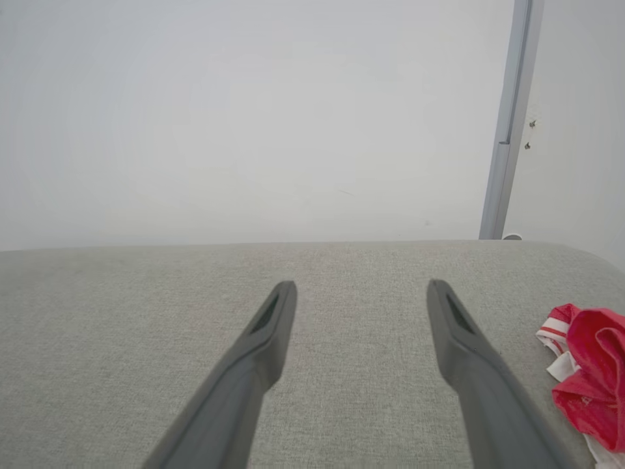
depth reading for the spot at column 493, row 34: 0.444 m
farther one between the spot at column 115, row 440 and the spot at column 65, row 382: The spot at column 65, row 382
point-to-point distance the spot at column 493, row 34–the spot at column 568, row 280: 0.375 m
